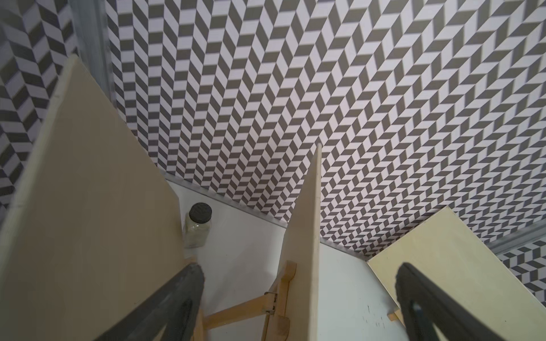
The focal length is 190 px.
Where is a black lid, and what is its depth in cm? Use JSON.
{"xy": [202, 211], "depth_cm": 43.5}
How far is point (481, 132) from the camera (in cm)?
42.1
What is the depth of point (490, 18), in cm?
30.7
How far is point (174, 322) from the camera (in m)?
0.081
